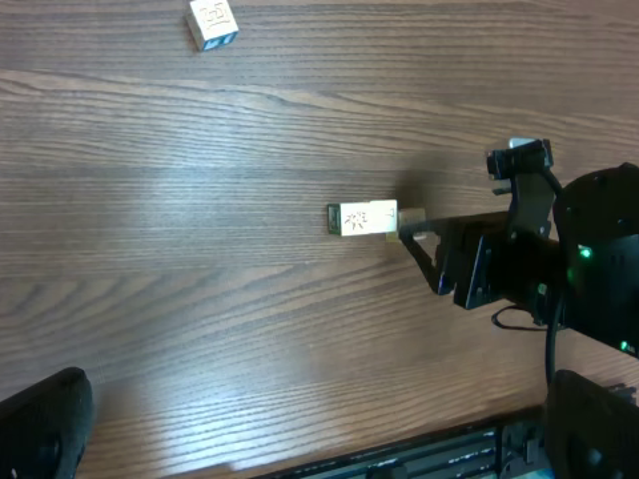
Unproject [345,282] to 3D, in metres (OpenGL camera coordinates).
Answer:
(0.026, -0.043, -0.436)

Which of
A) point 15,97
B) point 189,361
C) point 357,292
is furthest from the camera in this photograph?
point 357,292

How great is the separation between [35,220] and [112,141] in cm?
8.4

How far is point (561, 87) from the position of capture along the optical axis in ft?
1.720

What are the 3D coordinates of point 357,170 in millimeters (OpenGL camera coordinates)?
(37, 68, -430)

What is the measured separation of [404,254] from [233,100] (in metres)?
0.230

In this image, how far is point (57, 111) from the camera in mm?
327

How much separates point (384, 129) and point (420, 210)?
8.9 cm

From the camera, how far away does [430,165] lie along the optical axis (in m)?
0.462

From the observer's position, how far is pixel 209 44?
0.352 m

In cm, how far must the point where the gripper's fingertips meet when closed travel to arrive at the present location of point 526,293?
27.1

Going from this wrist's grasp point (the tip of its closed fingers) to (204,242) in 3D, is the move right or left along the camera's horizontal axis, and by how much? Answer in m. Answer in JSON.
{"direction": "left", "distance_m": 0.099}

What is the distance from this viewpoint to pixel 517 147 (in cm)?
33.0

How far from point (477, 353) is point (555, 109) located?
0.308m

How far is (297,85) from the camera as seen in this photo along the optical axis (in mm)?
398

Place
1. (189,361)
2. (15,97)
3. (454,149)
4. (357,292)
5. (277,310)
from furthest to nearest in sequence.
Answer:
(454,149)
(357,292)
(277,310)
(189,361)
(15,97)

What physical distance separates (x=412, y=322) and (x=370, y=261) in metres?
0.087

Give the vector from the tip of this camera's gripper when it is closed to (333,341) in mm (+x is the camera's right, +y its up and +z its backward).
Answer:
(17, -68, -341)

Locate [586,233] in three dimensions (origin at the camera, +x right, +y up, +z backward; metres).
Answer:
(0.147, 0.003, -0.239)

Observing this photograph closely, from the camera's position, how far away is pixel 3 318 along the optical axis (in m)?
0.324

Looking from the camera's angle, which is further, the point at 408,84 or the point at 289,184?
the point at 408,84

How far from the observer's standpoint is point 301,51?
39.7 centimetres

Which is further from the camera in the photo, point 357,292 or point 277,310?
point 357,292

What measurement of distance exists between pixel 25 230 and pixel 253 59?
23.3 centimetres

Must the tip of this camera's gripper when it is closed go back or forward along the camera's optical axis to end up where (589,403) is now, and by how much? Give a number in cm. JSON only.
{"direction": "back", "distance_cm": 1.8}

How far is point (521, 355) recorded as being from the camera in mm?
538
